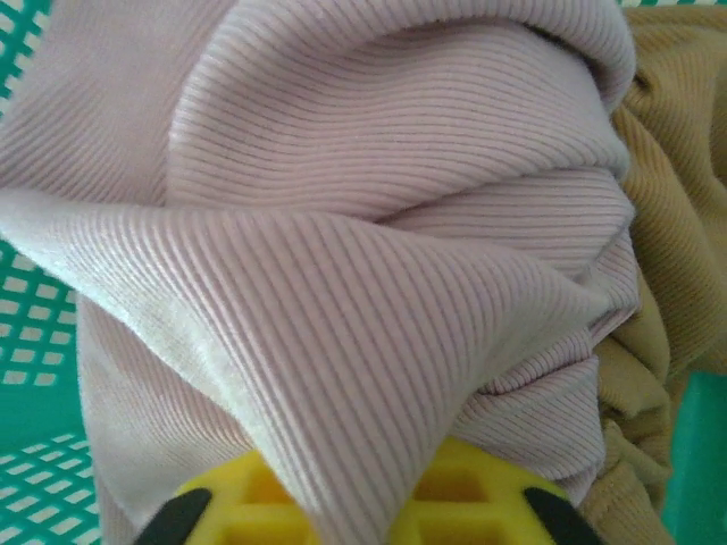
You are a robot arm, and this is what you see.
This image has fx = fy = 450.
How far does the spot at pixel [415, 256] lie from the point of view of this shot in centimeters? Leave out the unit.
6.2
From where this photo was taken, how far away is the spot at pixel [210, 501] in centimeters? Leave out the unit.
6.1
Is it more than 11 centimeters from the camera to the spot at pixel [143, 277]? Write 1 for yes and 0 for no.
0
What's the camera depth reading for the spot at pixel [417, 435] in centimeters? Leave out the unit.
6.0
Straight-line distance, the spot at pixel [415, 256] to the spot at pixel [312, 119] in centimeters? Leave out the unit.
3.2
